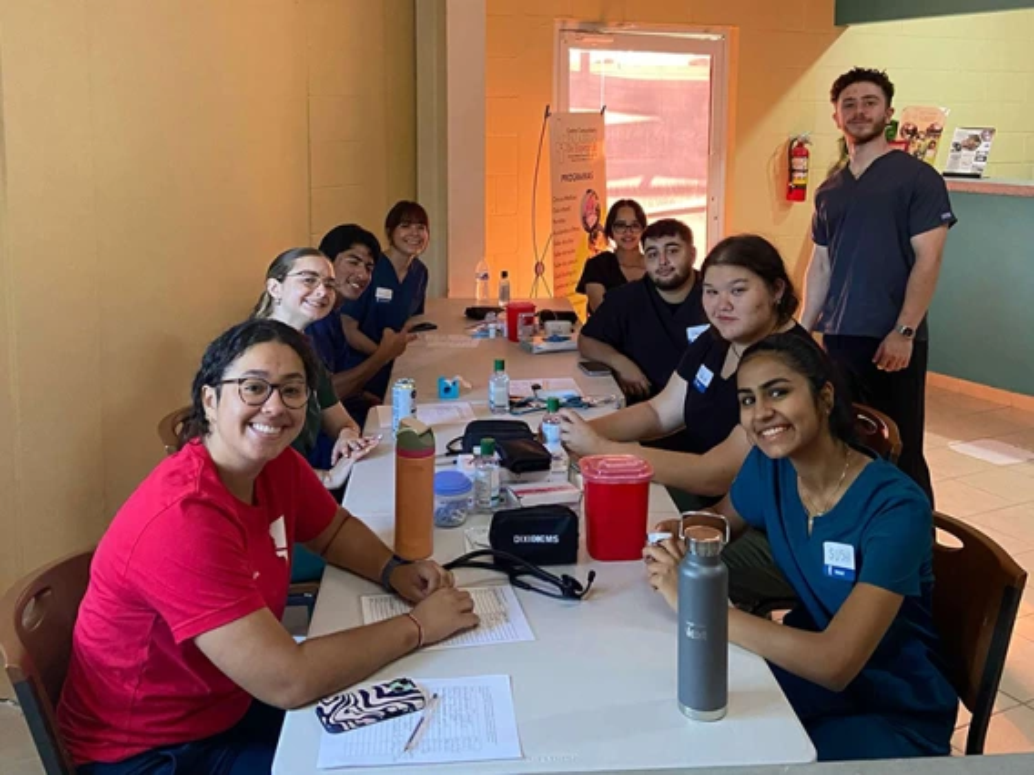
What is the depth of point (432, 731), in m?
1.345
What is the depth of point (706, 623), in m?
1.340
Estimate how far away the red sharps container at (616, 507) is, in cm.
190.2
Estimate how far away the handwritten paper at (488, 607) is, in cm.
171.1
